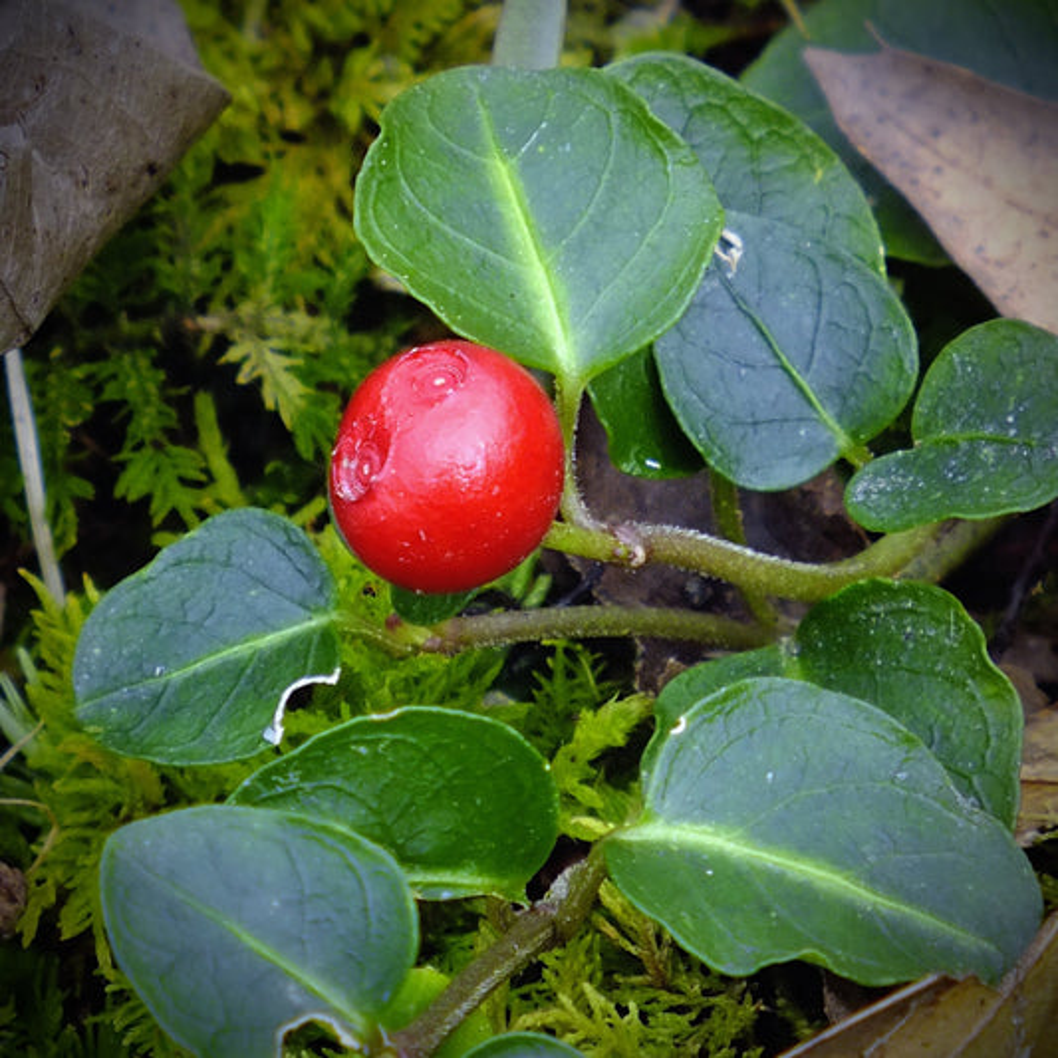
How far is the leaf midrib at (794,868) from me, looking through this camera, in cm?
Estimated at 5.8 cm.
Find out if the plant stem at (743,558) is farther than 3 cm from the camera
Yes
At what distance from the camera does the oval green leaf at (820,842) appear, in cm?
I'd estimate 5.8 cm.
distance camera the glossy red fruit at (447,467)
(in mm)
I'd say 56 mm.
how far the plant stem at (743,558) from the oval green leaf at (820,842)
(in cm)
The distance is about 1.4 cm.
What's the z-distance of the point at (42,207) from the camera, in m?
0.073 m or so.
